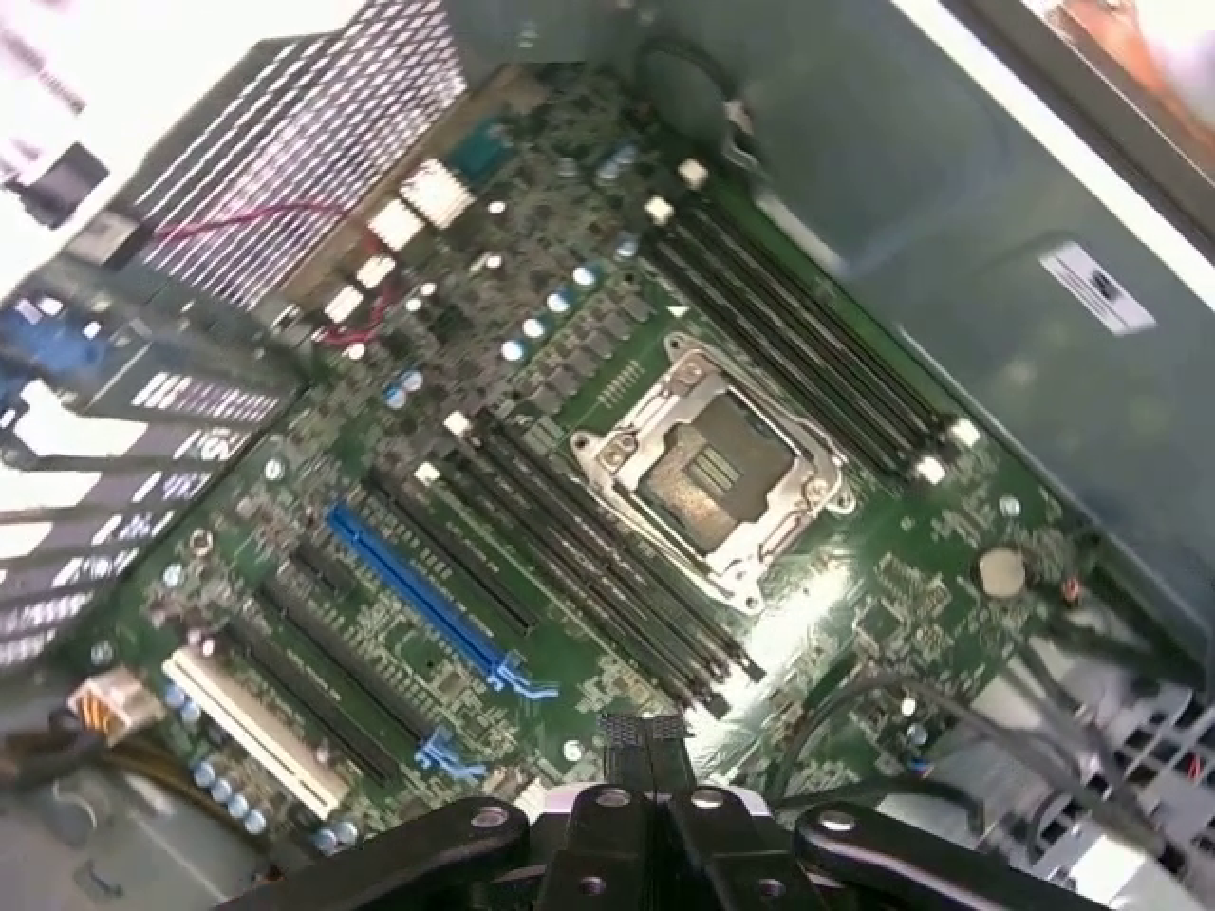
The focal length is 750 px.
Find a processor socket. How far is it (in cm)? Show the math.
Position in the image: (710, 469)
Edge pixels: (638, 401), (794, 540)
Apparent span = sqrt((794 - 638)^2 + (540 - 401)^2) = 209 px
True span: about 8.5 cm
Depth = focal length * true span / apparent span = 750 * 8.5 / 209 = 30.5 cm
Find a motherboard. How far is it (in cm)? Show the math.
Position in the image: (600, 464)
Edge pixels: (278, 836), (832, 282)
Apparent span = sqrt((832 - 278)^2 + (836 - 282)^2) = 783 px
True span: about 31.9 cm
Depth = focal length * true span / apparent span = 750 * 31.9 / 783 = 30.6 cm
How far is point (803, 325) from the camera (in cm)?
30.4
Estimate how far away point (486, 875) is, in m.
0.088
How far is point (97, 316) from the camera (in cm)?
18.8
